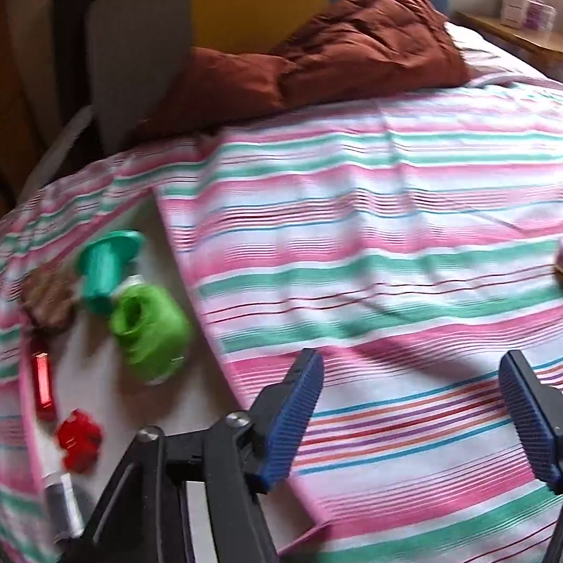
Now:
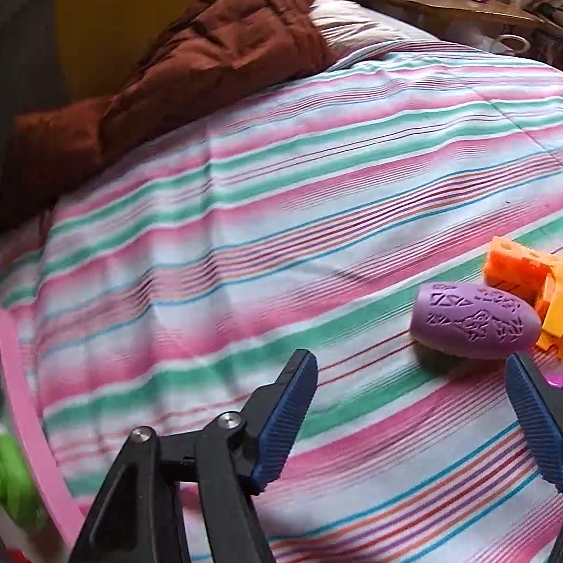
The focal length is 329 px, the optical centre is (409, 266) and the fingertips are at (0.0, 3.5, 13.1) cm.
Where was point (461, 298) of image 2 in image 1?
out of view
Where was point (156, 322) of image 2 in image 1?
[362, 224]
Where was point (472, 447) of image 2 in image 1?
out of view
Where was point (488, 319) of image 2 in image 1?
out of view
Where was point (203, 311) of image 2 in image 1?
[405, 225]
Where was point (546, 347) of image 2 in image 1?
out of view
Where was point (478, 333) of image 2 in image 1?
out of view
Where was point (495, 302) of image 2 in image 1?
out of view
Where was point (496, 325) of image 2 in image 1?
out of view
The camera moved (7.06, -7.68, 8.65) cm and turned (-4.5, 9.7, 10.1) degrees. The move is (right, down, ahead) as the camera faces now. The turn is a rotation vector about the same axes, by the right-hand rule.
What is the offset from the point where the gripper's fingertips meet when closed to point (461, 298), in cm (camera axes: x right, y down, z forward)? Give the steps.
Match in image 1: out of view, so can't triangulate
Estimated depth ≈ 17.6 cm
Right of the camera = (x − centre x) × depth ÷ focal length = (461 − 409) × 17.6 ÷ 329 = 2.8 cm
Down from the camera = (y − centre y) × depth ÷ focal length = (298 − 266) × 17.6 ÷ 329 = 1.7 cm
From the fingertips = (right, down, depth) − fingertips = (2.8, 1.7, 17.6) − (0.0, 3.5, 13.1) = (2.8, -1.8, 4.5) cm
If I closed now, would that point be between the fingertips? no
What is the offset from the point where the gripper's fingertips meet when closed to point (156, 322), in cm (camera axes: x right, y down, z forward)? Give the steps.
Match in image 1: (362, 224)
Lens distortion: too large to triangulate
Estimated depth ≈ 15.9 cm
Right of the camera ≈ -15.9 cm
Down from the camera ≈ 3.5 cm
From the fingertips = (right, down, depth) − fingertips = (-15.9, 3.5, 15.9) − (0.0, 3.5, 13.1) = (-15.9, 0.0, 2.8) cm
If I closed now, would that point be between the fingertips? no
